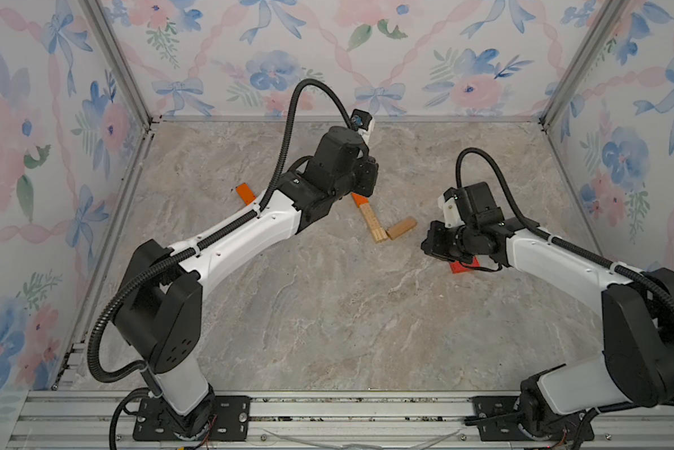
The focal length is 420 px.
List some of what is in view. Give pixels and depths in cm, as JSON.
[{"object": "long natural wood block", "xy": [375, 225], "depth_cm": 100.3}, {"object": "tilted natural wood block", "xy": [402, 227], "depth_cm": 100.4}, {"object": "aluminium base rail", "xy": [408, 436], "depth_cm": 74.5}]
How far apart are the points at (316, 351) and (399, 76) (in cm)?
73.0
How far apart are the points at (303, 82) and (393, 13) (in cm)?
51.1
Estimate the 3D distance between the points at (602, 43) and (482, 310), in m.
0.712
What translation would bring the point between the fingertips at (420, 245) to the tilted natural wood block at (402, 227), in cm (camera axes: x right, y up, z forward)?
-2.5, 2.6, 8.3
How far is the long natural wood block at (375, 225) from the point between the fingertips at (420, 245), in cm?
12.5
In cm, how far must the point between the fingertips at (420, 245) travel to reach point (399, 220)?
11.2
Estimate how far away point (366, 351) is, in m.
0.837
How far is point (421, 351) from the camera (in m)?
0.840
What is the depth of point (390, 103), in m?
1.233
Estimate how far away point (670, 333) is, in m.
0.479
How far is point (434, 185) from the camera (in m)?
1.094
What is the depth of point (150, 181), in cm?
110.1
